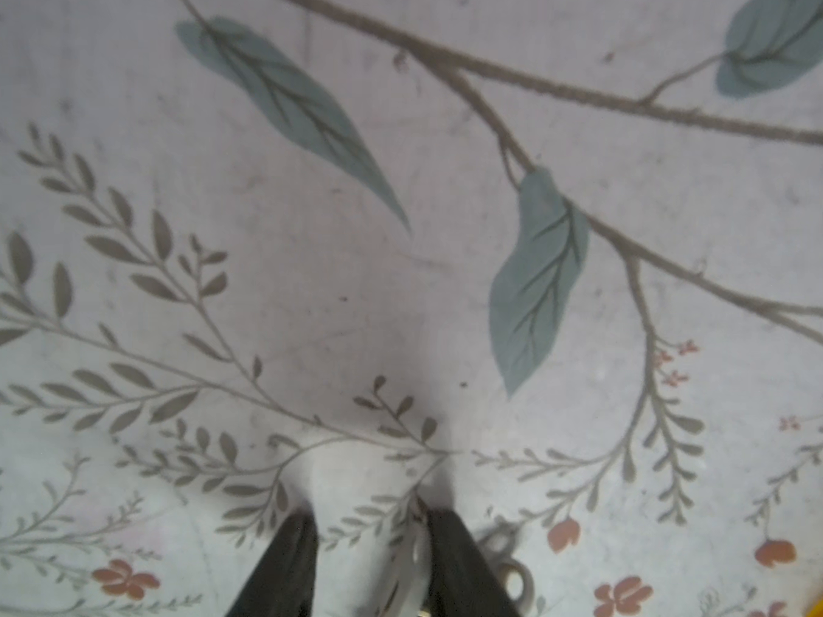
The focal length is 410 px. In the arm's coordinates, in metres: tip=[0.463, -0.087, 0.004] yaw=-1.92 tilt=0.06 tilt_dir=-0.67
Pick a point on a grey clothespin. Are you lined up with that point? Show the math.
Grey clothespin: at (402, 574)
Spot straight below the gripper: (382, 528)
Offset right in the picture ≈ 0.005 m
Offset up in the picture ≈ -0.009 m
Picture right, in the arm's axes = (cos(yaw), sin(yaw)) = (cos(-1.92), sin(-1.92)) = (-0.342, -0.940)
Picture up, in the arm's axes = (-sin(yaw), cos(yaw)) = (0.940, -0.342)
Move = offset right × picture right + offset up × picture up = 0.005 × (-0.342, -0.940) + (-0.009) × (0.940, -0.342) = (-0.010, -0.002) m
New position = tip + move = (0.463, -0.087) + (-0.010, -0.002) = (0.453, -0.089) m
Length of the move = √((-0.010)² + (-0.002)²) = 0.010 m
Lined up (within 0.02 m)? 0.010 < 0.02, so yes
